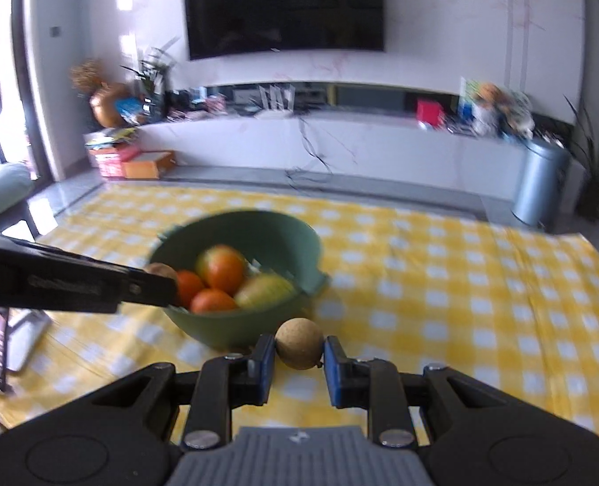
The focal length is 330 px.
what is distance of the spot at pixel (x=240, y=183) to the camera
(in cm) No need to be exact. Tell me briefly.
The spot at pixel (x=240, y=183) appears at a camera distance of 175cm.
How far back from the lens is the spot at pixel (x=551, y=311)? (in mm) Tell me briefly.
The spot at pixel (x=551, y=311) has a depth from the camera of 351mm.
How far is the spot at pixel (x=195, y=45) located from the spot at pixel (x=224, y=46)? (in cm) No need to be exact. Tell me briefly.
As the crow flies, the spot at pixel (x=195, y=45) to the spot at pixel (x=224, y=46) is 20cm.
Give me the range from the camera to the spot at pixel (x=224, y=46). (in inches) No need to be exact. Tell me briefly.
The camera is separated from the spot at pixel (x=224, y=46) by 67in.
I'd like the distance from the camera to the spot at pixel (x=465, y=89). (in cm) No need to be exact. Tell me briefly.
Relative to the camera, the spot at pixel (x=465, y=89) sits at a depth of 152cm.
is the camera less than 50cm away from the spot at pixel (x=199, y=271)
Yes.
